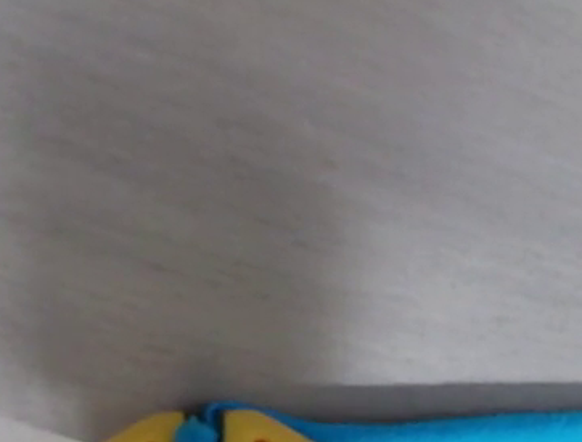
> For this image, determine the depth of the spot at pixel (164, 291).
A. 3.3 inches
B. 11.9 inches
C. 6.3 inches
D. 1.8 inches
A.
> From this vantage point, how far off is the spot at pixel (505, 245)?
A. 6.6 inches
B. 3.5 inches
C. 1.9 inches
B.
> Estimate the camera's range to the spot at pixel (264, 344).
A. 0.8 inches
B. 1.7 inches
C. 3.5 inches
C.
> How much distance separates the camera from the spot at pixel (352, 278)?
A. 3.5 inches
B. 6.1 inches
A.
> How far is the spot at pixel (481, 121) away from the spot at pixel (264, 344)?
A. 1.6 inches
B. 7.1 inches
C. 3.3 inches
A.
